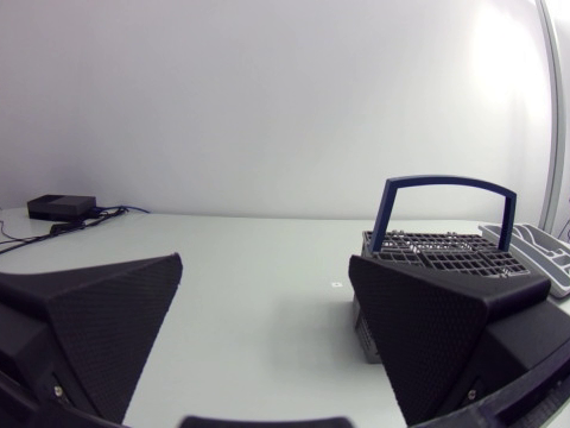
camera depth of the basket at (x=455, y=257) (inches): 11.4
depth margin the surface at (x=310, y=202) over the surface at (x=77, y=257) (inches): 14.8
the surface at (x=400, y=214) z-depth (inches): 34.0
